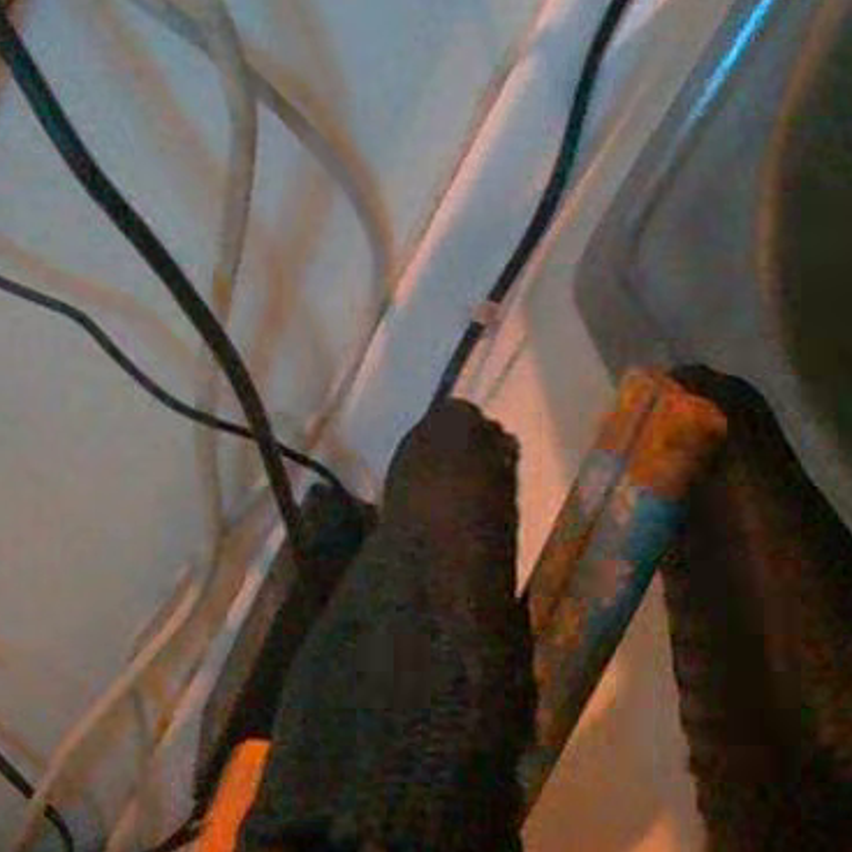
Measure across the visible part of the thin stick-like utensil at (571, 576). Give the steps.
Real size ≈ 1.1 cm
Edges: (537, 559), (634, 609)
Size in the image = √((634 − 537)² + (609 − 559)²) = 109 px
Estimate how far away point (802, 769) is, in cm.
6.2
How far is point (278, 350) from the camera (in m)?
0.37
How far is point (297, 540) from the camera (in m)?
0.34
